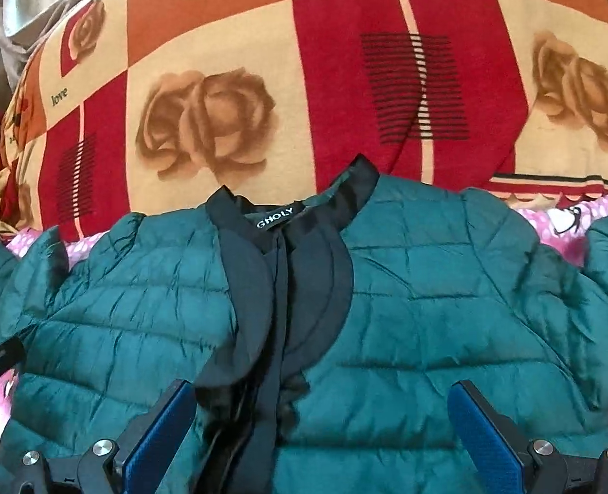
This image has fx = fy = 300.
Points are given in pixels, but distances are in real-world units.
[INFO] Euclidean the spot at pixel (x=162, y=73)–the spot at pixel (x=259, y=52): 141 mm
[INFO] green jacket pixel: (x=388, y=332)
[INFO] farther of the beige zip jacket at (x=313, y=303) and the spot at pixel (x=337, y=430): beige zip jacket not visible
